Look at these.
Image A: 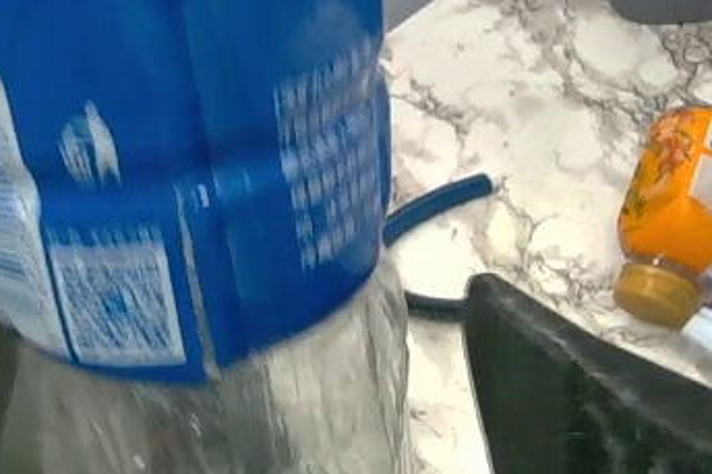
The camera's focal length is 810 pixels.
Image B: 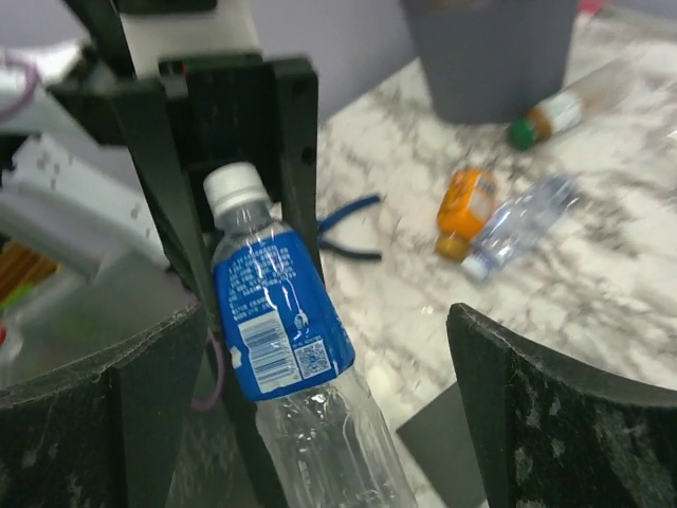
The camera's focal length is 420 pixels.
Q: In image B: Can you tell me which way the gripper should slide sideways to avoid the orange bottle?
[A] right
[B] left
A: [B] left
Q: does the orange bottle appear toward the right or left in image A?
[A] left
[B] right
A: [B] right
